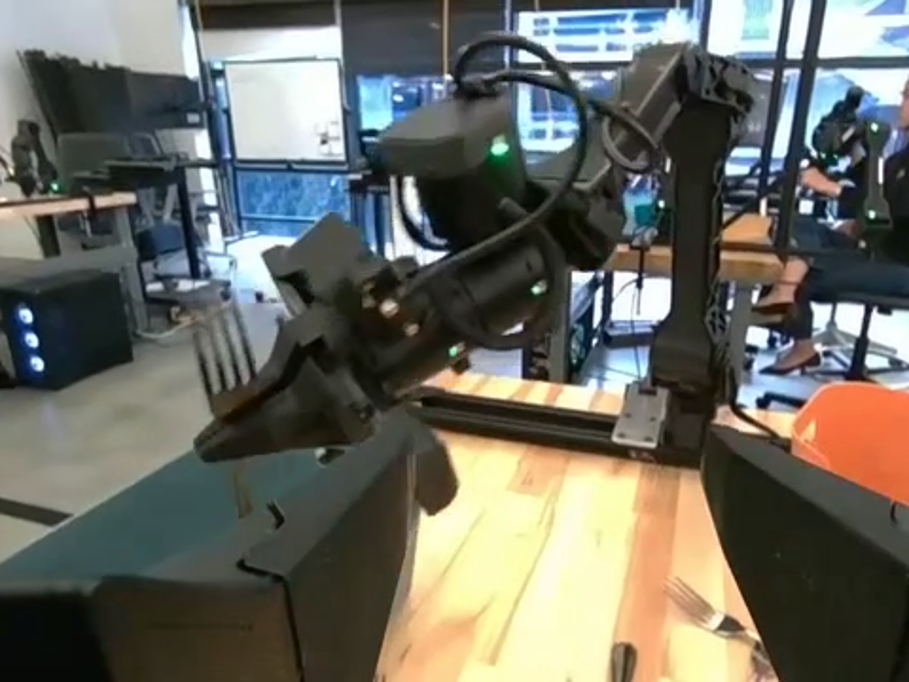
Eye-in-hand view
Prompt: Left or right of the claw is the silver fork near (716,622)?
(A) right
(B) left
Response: A

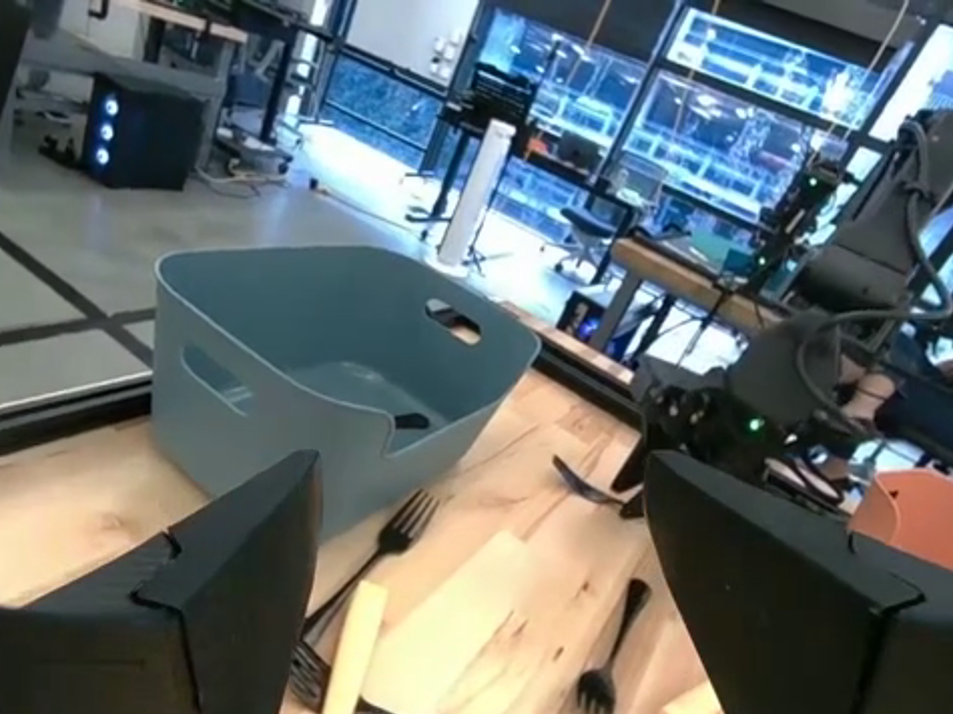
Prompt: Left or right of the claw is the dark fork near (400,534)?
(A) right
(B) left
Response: B

